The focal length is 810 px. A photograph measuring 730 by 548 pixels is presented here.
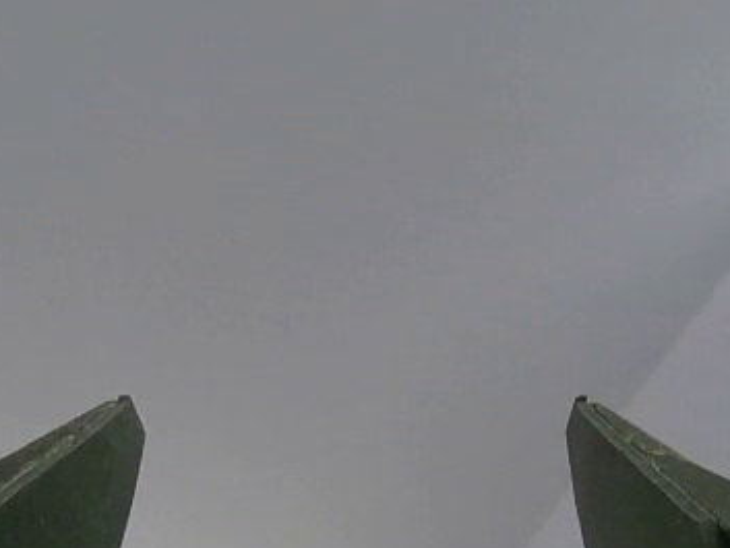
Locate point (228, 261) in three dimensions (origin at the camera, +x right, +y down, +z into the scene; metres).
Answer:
(-0.130, -0.011, 0.783)

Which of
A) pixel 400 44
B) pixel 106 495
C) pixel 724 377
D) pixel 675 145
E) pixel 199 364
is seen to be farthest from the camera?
pixel 724 377

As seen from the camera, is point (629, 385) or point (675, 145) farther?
point (629, 385)

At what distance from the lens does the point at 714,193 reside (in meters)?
0.98

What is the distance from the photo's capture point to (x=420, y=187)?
822 mm

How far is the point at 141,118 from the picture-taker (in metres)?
0.69

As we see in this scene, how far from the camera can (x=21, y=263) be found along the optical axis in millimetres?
713

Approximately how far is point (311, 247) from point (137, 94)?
22.3cm

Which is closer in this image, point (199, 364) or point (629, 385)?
point (199, 364)

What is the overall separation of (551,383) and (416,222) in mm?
331

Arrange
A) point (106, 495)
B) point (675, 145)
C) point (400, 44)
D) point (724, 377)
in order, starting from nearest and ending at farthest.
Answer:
point (106, 495), point (400, 44), point (675, 145), point (724, 377)

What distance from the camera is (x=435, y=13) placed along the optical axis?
0.74 metres

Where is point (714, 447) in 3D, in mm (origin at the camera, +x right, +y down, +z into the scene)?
(441, 219, 994)

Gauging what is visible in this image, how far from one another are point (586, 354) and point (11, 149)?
2.323ft

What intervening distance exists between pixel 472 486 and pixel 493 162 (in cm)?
46.6

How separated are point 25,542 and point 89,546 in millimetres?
23

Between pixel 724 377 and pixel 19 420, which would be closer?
pixel 19 420

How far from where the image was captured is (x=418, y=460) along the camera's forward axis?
101.1 cm

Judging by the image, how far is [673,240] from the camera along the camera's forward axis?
0.99 metres

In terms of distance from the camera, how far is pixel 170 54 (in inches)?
26.46

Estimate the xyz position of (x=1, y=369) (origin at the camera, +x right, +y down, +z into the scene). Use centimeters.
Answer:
(-33.7, 8.9, 75.3)

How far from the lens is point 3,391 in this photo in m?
0.77

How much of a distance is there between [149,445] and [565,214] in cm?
51.9
